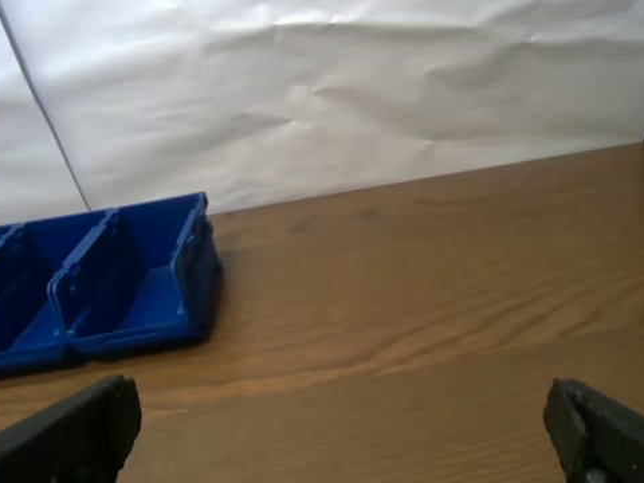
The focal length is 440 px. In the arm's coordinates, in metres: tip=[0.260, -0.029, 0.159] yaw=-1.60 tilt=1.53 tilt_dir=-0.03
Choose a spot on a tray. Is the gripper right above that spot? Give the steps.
Tray: pixel (69, 287)
Going straight down, the gripper lands: below the picture
Error right in the picture ≈ -0.242 m
Error up in the picture ≈ 0.212 m
Picture right, in the arm's axes = (cos(yaw), sin(yaw)) = (cos(-1.60), sin(-1.60)) = (-0.029, -1.000)
Picture up, in the arm's axes = (-sin(yaw), cos(yaw)) = (1.000, -0.029)
Move = error right × picture right + error up × picture up = -0.242 × (-0.029, -1.000) + 0.212 × (1.000, -0.029) = (0.219, 0.236) m
Target = tip + move = (0.260, -0.029) + (0.219, 0.236) = (0.479, 0.207) m
Distance to move = √(0.219² + 0.236²) = 0.322 m
Lined up (within 0.02 m)? 0.322 ≥ 0.02, so no
